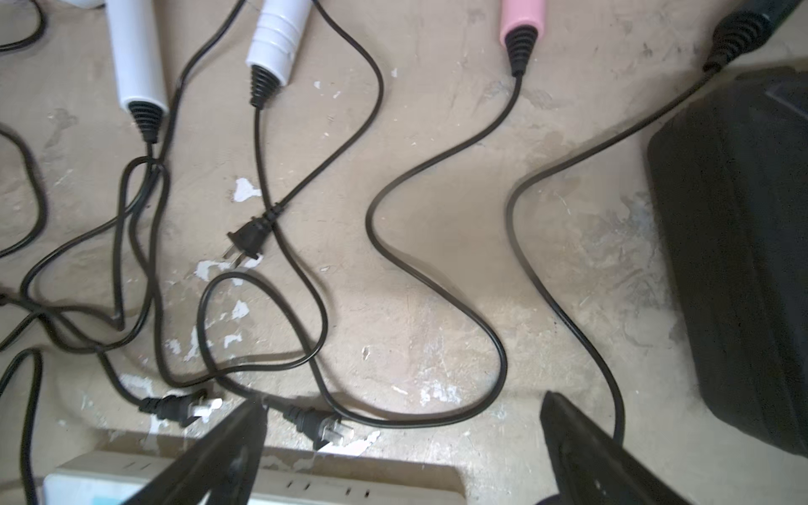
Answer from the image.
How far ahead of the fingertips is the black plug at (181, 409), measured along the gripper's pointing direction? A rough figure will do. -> About 3 in.
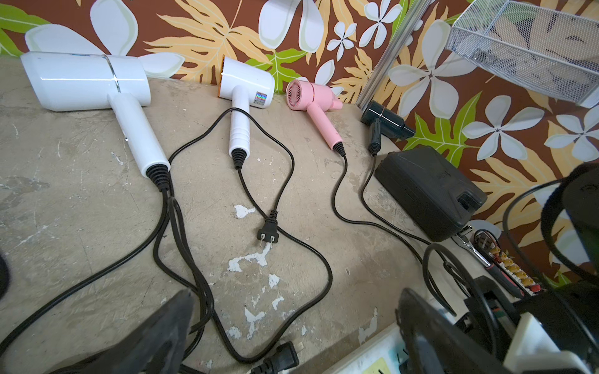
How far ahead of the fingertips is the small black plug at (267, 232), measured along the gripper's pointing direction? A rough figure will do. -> About 6 in.
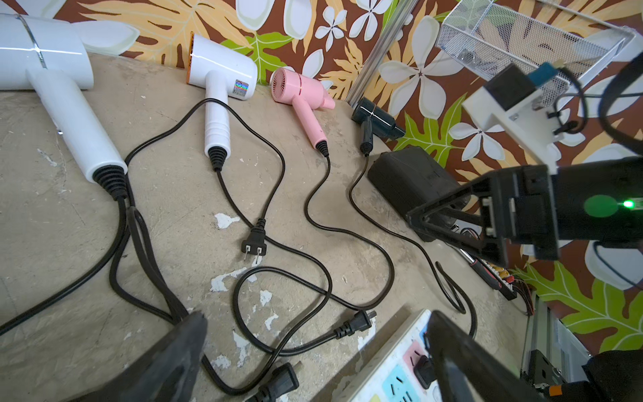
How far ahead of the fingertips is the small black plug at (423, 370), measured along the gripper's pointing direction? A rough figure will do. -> About 3 in.
